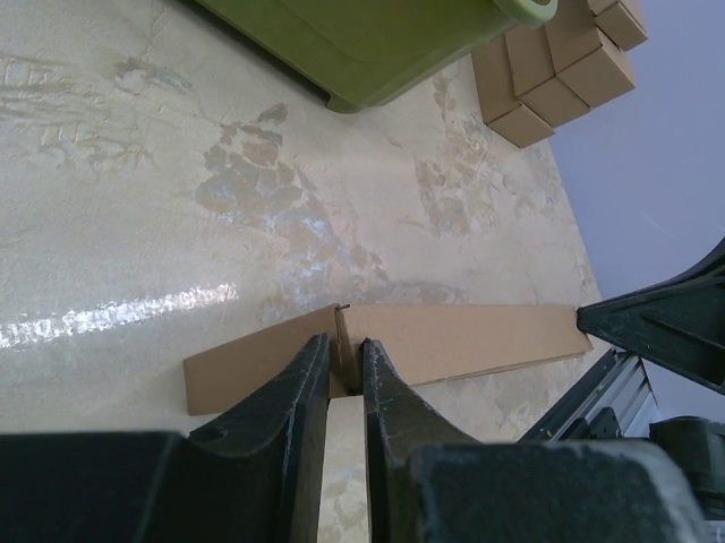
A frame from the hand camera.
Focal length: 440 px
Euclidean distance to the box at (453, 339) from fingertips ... 55 mm
